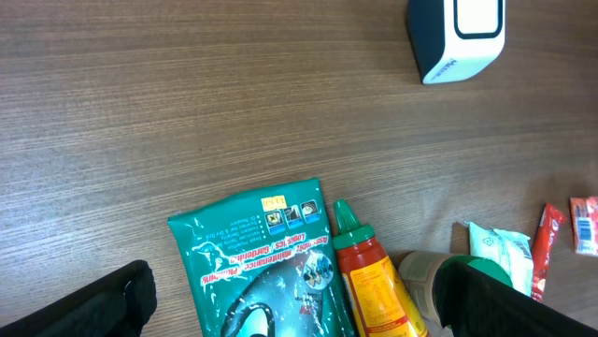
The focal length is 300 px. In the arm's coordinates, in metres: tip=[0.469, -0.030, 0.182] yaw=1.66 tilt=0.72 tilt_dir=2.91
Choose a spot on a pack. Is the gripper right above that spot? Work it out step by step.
Pack: pixel (254, 240)
Going straight down, the gripper lands at: (243, 250)
Offset right in the picture ≈ 0.009 m
Offset up in the picture ≈ 0.009 m
Picture right, in the arm's axes = (cos(yaw), sin(yaw)) = (cos(1.66), sin(1.66)) = (-0.089, 0.996)
Picture up, in the arm's axes = (-sin(yaw), cos(yaw)) = (-0.996, -0.089)
Move = offset right × picture right + offset up × picture up = 0.009 × (-0.089, 0.996) + 0.009 × (-0.996, -0.089) = (-0.010, 0.008) m
New position = tip + move = (0.469, -0.030) + (-0.010, 0.008) = (0.459, -0.022) m
Length of the move = √((-0.010)² + 0.008²) = 0.013 m
Lined up (within 0.02 m)? 0.013 < 0.02, so yes
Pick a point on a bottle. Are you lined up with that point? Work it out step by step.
Bottle: pixel (385, 310)
Going straight down, the gripper lands at: (243, 250)
Offset right in the picture ≈ 0.118 m
Offset up in the picture ≈ -0.048 m
Picture right, in the arm's axes = (cos(yaw), sin(yaw)) = (cos(1.66), sin(1.66)) = (-0.089, 0.996)
Picture up, in the arm's axes = (-sin(yaw), cos(yaw)) = (-0.996, -0.089)
Move = offset right × picture right + offset up × picture up = 0.118 × (-0.089, 0.996) + (-0.048) × (-0.996, -0.089) = (0.037, 0.122) m
New position = tip + move = (0.469, -0.030) + (0.037, 0.122) = (0.506, 0.092) m
Length of the move = √(0.037² + 0.122²) = 0.127 m
Lined up (within 0.02 m)? 0.127 ≥ 0.02, so no
